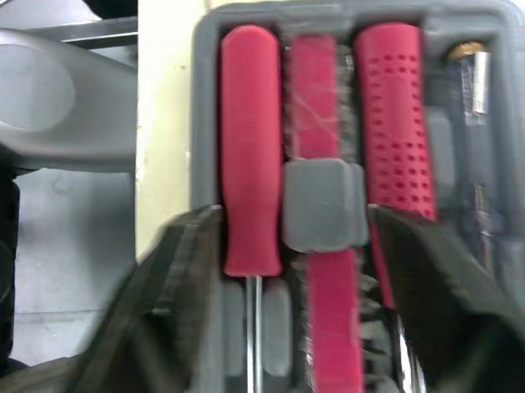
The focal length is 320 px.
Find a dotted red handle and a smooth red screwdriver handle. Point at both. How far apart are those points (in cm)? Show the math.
Dotted red handle: pixel (394, 123), depth ≈ 11.1 cm
Smooth red screwdriver handle: pixel (250, 147), depth ≈ 11.2 cm
Gap in the image plane ≈ 5.0 cm
Depth gap = 11.2 − 11.1 = 0.1 cm
Straight-line distance = √(gap in the image plane² + depth gap²) = √(5.0² + 0.1²) = 5.0 cm
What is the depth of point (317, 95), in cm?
11.5
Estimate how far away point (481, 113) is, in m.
0.112
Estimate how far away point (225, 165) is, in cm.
11.3
